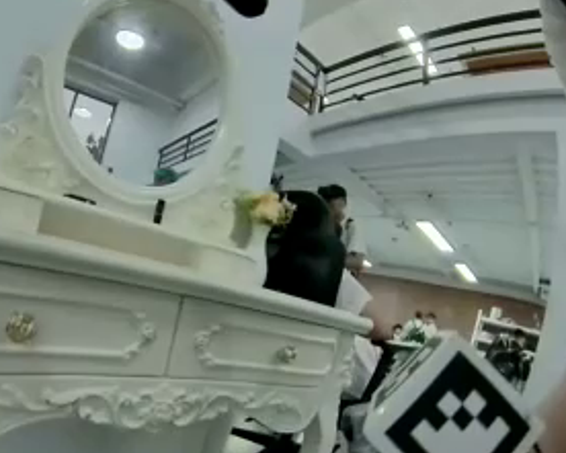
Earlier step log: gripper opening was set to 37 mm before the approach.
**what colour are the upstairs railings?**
The railings are black.

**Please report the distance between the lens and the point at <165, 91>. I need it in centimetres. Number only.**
82.9

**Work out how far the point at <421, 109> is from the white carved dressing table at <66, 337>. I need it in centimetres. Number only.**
337.4

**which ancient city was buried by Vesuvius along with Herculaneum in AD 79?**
Pompeii

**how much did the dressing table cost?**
I can't tell the price from a photo.

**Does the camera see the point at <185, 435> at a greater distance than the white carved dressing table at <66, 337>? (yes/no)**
Yes.

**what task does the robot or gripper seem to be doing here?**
Unclear, maybe something at the dressing table

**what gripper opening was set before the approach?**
37 mm

